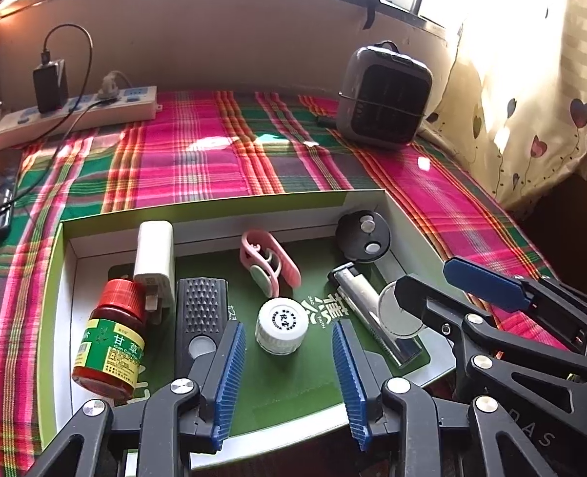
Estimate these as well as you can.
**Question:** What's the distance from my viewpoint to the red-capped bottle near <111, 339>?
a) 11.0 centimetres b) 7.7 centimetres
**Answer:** a)

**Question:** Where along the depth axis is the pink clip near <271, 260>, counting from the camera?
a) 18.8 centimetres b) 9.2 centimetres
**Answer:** a)

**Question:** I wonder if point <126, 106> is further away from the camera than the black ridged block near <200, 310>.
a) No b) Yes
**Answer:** b)

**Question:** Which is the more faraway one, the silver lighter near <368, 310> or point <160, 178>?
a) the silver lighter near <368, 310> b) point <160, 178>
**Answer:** b)

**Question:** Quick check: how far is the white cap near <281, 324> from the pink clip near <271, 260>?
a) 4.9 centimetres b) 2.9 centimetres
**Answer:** a)

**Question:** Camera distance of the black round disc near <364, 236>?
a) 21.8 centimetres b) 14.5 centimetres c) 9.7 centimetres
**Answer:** a)

